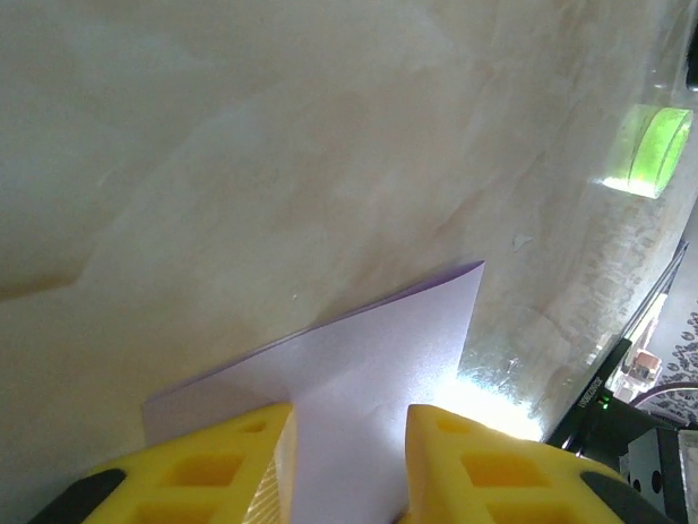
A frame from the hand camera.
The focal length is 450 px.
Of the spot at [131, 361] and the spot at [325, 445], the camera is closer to the spot at [131, 361].
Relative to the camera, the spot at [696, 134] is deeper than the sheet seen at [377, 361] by 8.6 inches.
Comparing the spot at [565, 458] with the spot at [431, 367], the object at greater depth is the spot at [431, 367].
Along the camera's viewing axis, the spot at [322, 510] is 4.8 inches out.
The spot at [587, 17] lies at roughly 5.1 inches from the camera.
